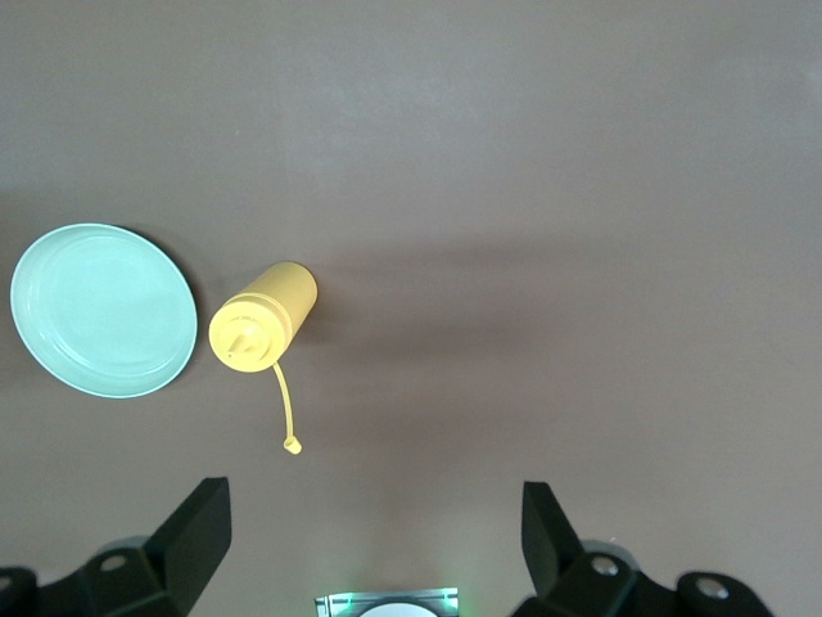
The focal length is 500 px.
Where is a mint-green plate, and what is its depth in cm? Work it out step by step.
Position in the image: (104, 311)
Opposite edges: (12, 311), (195, 311)
Apparent span = 195 - 12 = 183 px
Real span ~ 19.7 cm
Distance = focal length * real span / apparent span = 500 * 19.7 / 183 = 53.8 cm
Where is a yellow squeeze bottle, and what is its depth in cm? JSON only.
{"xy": [252, 330], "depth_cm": 39.5}
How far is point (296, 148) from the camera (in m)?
0.52
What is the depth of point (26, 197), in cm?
52.8
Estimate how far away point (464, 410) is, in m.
0.61
